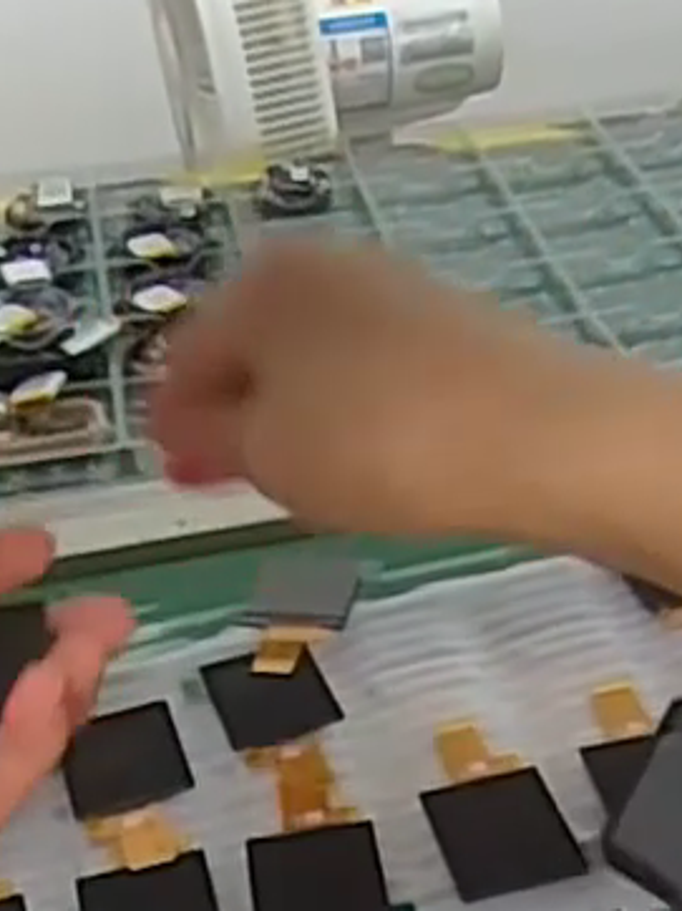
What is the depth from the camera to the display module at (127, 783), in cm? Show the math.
Edge pixels: (107, 713), (155, 864)
Physical size across the line of sight ≈ 3.6 cm
Apparent size = sqrt((155 - 107)^2 + (864 - 713)^2) = 158 px
Focal length ≈ 1550 px
Distance = focal length * physical size / apparent size = 1550 * 3.6 / 158 = 35.3 cm
